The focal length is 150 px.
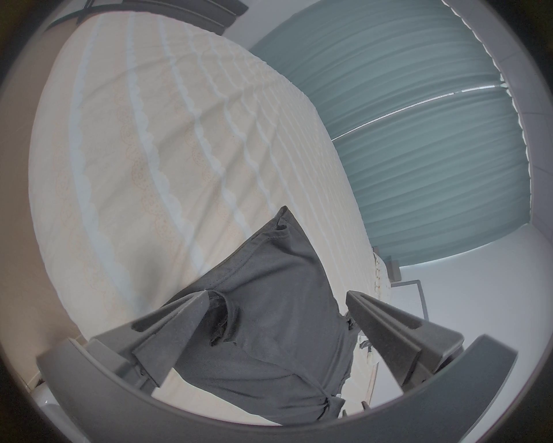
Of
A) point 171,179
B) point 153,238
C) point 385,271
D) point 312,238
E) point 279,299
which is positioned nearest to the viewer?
point 153,238

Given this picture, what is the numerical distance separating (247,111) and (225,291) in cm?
33.4

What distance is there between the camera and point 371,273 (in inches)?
40.24

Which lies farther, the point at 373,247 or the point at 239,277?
the point at 373,247

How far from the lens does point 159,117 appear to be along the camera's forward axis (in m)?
0.129

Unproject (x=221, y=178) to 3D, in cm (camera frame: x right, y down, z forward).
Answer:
(-7.2, -5.6, 18.7)

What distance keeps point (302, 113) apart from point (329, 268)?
0.711 metres

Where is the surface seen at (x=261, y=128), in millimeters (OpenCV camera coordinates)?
(-31, -202, 294)

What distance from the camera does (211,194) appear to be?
0.171 m

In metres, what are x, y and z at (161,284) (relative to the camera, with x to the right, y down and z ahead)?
(-0.102, 0.057, 0.108)

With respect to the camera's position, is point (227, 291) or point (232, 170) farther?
point (232, 170)

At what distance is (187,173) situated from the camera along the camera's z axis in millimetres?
153

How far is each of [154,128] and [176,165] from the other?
55mm

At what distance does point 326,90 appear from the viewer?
3.933 ft

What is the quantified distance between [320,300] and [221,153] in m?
0.337

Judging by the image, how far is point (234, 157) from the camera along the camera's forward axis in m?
0.214

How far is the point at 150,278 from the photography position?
0.102 m

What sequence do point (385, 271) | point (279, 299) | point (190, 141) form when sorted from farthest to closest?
1. point (385, 271)
2. point (279, 299)
3. point (190, 141)

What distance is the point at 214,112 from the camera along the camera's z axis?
7.84 inches

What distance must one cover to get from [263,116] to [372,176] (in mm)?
1485

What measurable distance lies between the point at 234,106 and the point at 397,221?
6.113 feet

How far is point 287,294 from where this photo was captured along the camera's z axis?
0.221 metres
